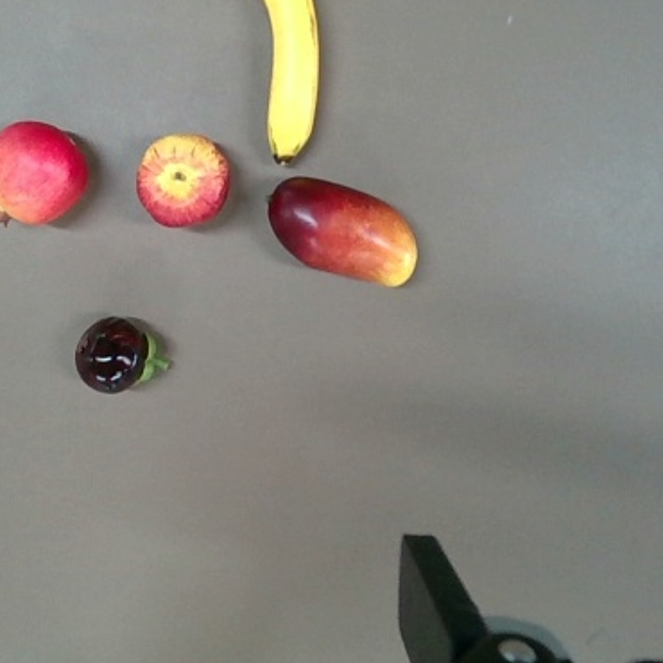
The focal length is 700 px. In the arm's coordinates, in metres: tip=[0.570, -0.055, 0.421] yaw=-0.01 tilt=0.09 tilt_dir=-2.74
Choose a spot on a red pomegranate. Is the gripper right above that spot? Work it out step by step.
Red pomegranate: at (34, 171)
Spot straight below the gripper: (267, 320)
Gap right in the image ≈ -0.168 m
Gap up in the image ≈ 0.122 m
Image right, in the arm's axes = (cos(yaw), sin(yaw)) = (cos(-0.01), sin(-0.01)) = (1.000, -0.010)
Image up, in the arm's axes = (-sin(yaw), cos(yaw)) = (0.010, 1.000)
Move = gap right · image right + gap up · image up = -0.168 · (1.000, -0.010) + 0.122 · (0.010, 1.000) = (-0.167, 0.124) m
Target = tip + move = (0.570, -0.055) + (-0.167, 0.124) = (0.403, 0.069) m
Length of the move = √((-0.167)² + 0.124²) = 0.208 m
Lined up (within 0.02 m)? 0.208 ≥ 0.02, so no
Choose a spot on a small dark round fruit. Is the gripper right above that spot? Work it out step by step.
Small dark round fruit: at (117, 355)
Spot straight below the gripper: (267, 320)
Gap right in the image ≈ -0.118 m
Gap up in the image ≈ -0.021 m
Image right, in the arm's axes = (cos(yaw), sin(yaw)) = (cos(-0.01), sin(-0.01)) = (1.000, -0.010)
Image up, in the arm's axes = (-sin(yaw), cos(yaw)) = (0.010, 1.000)
Move = gap right · image right + gap up · image up = -0.118 · (1.000, -0.010) + (-0.021) · (0.010, 1.000) = (-0.118, -0.020) m
Target = tip + move = (0.570, -0.055) + (-0.118, -0.020) = (0.452, -0.075) m
Length of the move = √((-0.118)² + (-0.020)²) = 0.120 m
Lined up (within 0.02 m)? 0.120 ≥ 0.02, so no
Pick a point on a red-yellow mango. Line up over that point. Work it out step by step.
Red-yellow mango: at (341, 230)
Spot straight below the gripper: (267, 320)
Gap right in the image ≈ 0.058 m
Gap up in the image ≈ 0.075 m
Image right, in the arm's axes = (cos(yaw), sin(yaw)) = (cos(-0.01), sin(-0.01)) = (1.000, -0.010)
Image up, in the arm's axes = (-sin(yaw), cos(yaw)) = (0.010, 1.000)
Move = gap right · image right + gap up · image up = 0.058 · (1.000, -0.010) + 0.075 · (0.010, 1.000) = (0.059, 0.074) m
Target = tip + move = (0.570, -0.055) + (0.059, 0.074) = (0.629, 0.019) m
Length of the move = √(0.059² + 0.074²) = 0.095 m
Already lined up (within 0.02 m)? 0.095 ≥ 0.02, so no
